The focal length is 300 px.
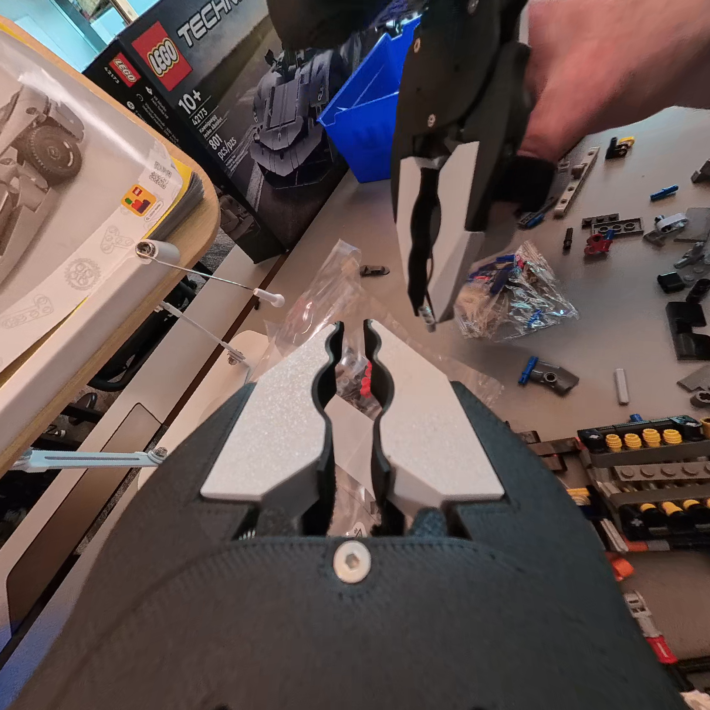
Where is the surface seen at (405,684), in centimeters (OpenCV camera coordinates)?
(0.6, 4.2, 3.8)

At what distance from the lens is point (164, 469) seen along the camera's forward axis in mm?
68

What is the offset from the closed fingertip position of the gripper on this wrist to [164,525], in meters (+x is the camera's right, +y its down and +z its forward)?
(-0.037, 0.049, -0.094)

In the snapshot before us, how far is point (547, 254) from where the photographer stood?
262mm

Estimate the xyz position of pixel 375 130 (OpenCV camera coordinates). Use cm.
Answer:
(2.6, -28.1, 37.2)

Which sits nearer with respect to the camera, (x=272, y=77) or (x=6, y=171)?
(x=6, y=171)

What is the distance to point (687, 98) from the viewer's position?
15.3 cm

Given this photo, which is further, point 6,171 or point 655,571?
point 6,171

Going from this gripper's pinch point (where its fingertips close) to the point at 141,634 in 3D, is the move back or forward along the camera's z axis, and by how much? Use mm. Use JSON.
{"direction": "back", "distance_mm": 110}

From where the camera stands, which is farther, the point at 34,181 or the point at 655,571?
the point at 34,181

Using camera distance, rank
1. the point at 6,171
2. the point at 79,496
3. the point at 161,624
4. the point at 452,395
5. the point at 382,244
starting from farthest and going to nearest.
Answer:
the point at 79,496 > the point at 382,244 > the point at 6,171 > the point at 452,395 > the point at 161,624

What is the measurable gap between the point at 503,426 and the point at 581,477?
147mm

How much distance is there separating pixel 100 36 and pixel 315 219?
673.7 cm

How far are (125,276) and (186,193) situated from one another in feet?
0.227

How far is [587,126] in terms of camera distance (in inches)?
5.93

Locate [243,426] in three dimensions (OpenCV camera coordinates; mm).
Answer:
(-30, 19, 79)

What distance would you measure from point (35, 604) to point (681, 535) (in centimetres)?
57.6

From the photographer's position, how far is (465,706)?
3.6 cm

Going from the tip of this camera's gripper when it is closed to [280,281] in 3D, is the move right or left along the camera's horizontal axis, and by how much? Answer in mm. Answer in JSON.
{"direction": "left", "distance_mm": 110}

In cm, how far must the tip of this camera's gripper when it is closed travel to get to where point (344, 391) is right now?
12.6

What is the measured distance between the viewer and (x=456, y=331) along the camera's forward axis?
0.866 feet

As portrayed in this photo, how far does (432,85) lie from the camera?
0.522 feet

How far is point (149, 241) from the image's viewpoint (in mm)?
191

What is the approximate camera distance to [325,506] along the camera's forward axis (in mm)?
217

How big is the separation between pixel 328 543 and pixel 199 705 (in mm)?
23

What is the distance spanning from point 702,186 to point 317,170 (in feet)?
1.431

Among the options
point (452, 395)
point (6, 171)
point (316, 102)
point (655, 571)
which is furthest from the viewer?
point (316, 102)
